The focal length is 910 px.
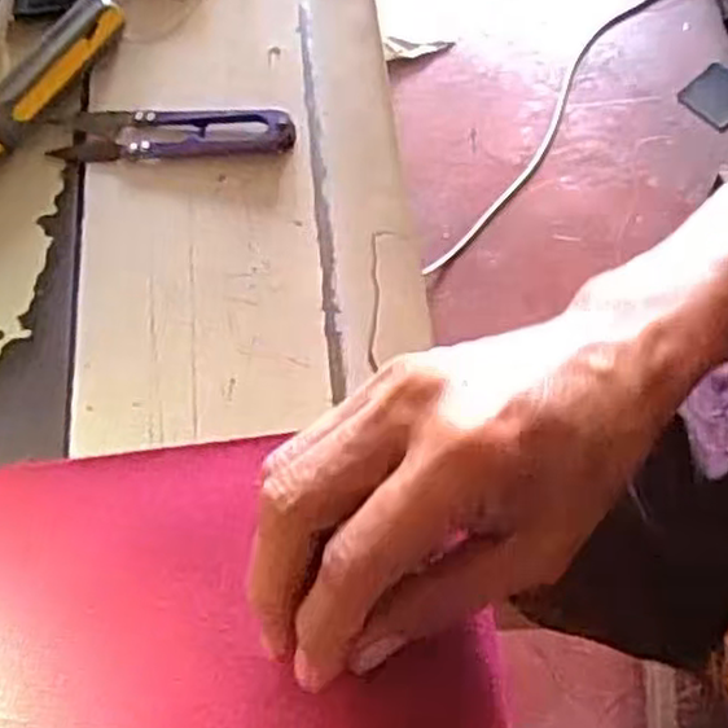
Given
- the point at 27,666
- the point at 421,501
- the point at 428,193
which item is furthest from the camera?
the point at 428,193

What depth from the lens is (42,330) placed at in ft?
1.15

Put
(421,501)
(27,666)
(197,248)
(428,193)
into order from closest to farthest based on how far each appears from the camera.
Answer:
1. (421,501)
2. (27,666)
3. (197,248)
4. (428,193)

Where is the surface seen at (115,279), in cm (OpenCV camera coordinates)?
(-9.1, -3.4, 34.8)

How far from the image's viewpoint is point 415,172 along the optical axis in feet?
4.06

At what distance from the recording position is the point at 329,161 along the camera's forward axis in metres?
0.37

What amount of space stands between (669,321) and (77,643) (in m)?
0.21

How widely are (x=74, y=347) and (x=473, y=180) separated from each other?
3.203 ft

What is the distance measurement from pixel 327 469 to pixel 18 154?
0.22 meters

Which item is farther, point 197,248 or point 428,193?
point 428,193

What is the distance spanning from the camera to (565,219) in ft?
3.98

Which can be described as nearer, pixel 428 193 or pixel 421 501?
pixel 421 501

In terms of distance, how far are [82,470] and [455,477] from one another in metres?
0.14

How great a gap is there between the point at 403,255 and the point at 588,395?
4.99 inches

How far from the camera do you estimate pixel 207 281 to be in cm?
34.6

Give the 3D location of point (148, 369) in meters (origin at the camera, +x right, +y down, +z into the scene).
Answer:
(-0.075, 0.000, 0.334)

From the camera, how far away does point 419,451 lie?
243 mm

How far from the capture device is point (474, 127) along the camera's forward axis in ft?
4.19

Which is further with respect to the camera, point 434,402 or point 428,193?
point 428,193

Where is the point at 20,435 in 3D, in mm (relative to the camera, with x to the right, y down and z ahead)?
(-117, 23, 332)

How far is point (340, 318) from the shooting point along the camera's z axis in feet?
1.10

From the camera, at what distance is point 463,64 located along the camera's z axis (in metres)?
1.33

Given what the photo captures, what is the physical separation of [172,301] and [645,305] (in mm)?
171
